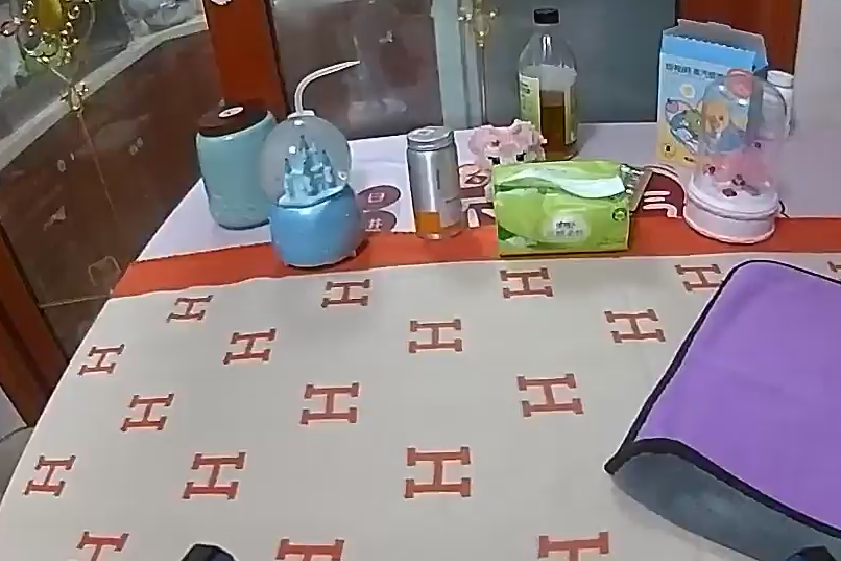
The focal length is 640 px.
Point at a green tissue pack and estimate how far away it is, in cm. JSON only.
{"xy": [565, 207], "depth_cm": 61.2}
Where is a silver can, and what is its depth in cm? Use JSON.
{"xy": [432, 179], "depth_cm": 64.3}
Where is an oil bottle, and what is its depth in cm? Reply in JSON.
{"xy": [548, 85], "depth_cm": 74.8}
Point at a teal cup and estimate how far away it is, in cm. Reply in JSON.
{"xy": [235, 164], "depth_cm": 67.2}
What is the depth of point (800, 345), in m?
0.526
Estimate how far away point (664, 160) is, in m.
0.809
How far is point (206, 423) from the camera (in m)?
0.500
